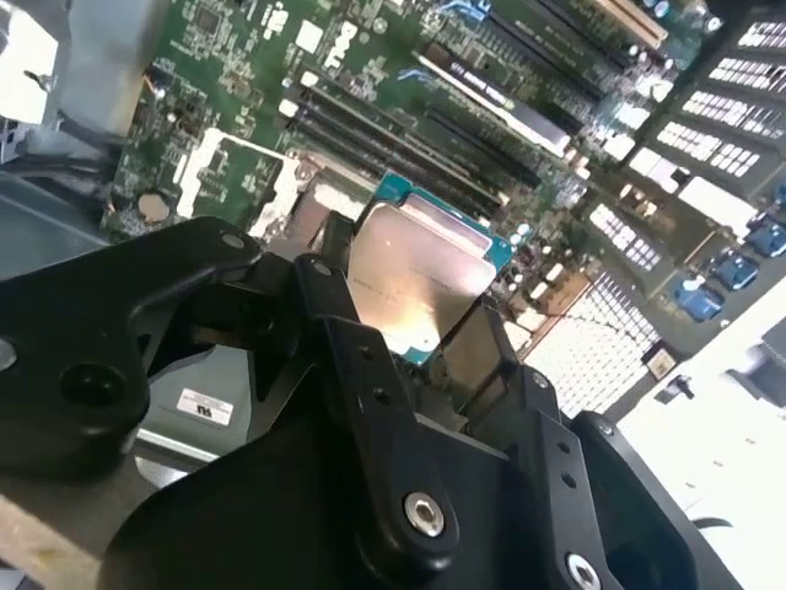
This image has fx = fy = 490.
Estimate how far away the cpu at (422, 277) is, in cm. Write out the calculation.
Real size ≈ 3.9 cm
Opposite edges: (354, 235), (468, 306)
Size in pixels = √((468 − 354)² + (306 − 235)²) = 134 px
Depth = focal length × real size ÷ size in pixels = 490 × 3.9 ÷ 134 = 14.3 cm
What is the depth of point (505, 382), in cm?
12.1
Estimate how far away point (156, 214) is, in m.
0.332
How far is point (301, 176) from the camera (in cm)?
31.8
